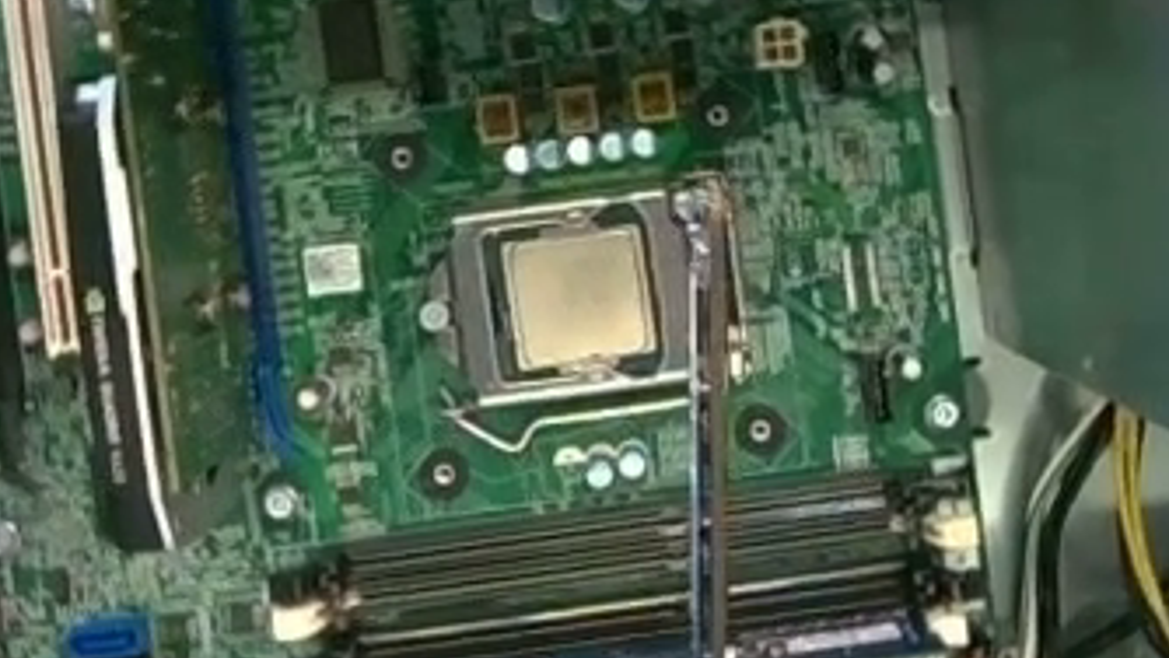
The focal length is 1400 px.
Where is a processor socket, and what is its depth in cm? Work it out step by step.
Pixel: (565, 295)
Opposite edges: (555, 203), (581, 397)
Apparent size = √((581 − 555)² + (397 − 203)²) = 196 px
Real size ≈ 4.5 cm
Distance = focal length × real size ÷ apparent size = 1400 × 4.5 ÷ 196 = 32.1 cm
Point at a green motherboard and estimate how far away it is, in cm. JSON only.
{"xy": [376, 131], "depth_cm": 32.6}
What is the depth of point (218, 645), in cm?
32.4
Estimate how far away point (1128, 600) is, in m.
0.336
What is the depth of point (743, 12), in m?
0.327
